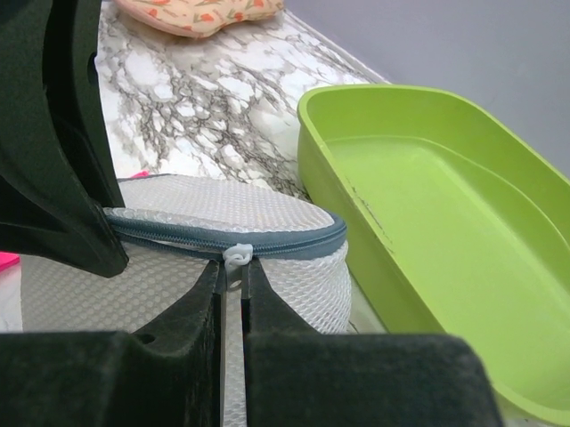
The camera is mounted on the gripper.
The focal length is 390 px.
Q: Give me the range from the camera to the surface at (382,127). [cm]
A: 50.6 centimetres
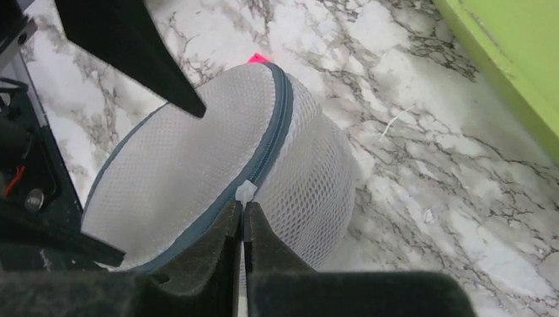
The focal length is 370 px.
Q: Give me the range from the camera to the surface at (317,225). [cm]
A: 20.2 centimetres
